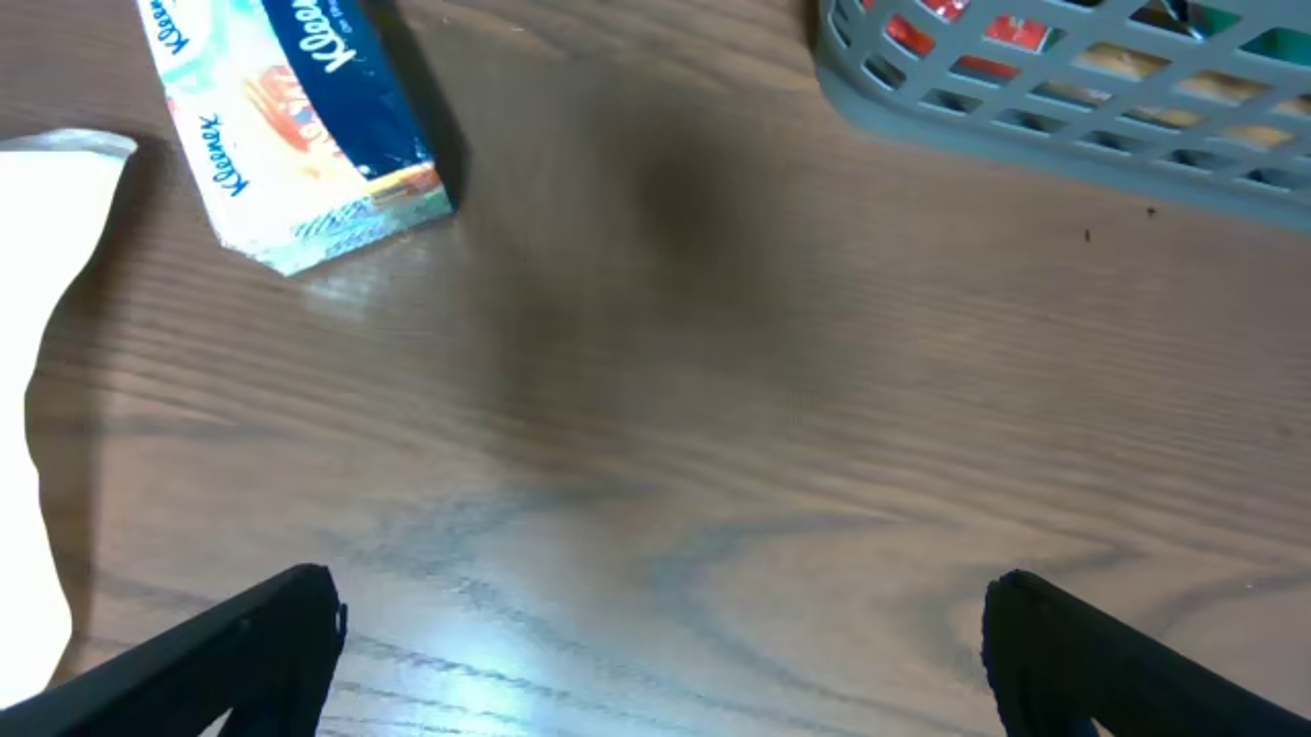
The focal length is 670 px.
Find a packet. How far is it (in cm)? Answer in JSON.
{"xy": [312, 162], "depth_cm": 22.1}
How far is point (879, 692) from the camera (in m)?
0.27
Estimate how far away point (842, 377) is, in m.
0.29
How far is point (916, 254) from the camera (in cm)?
30.3
